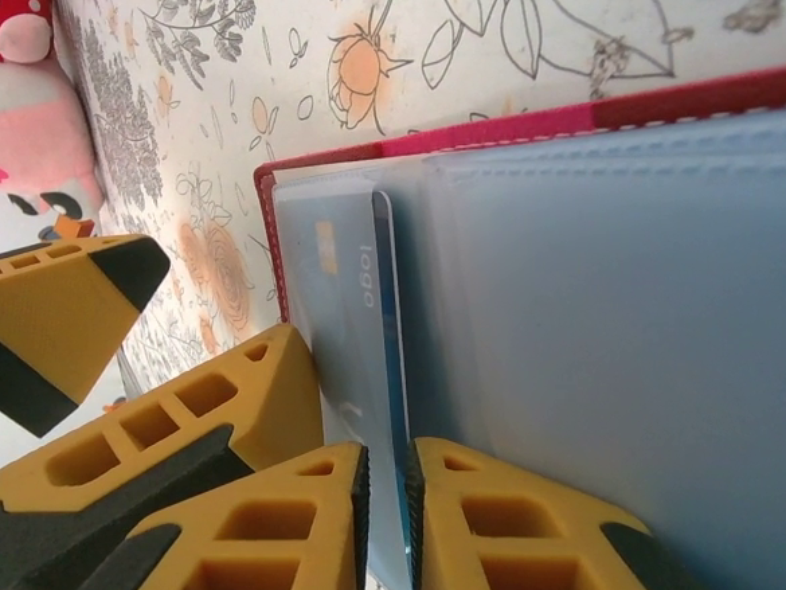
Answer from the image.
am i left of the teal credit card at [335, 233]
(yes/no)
No.

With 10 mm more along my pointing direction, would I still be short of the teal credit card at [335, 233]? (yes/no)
Yes.

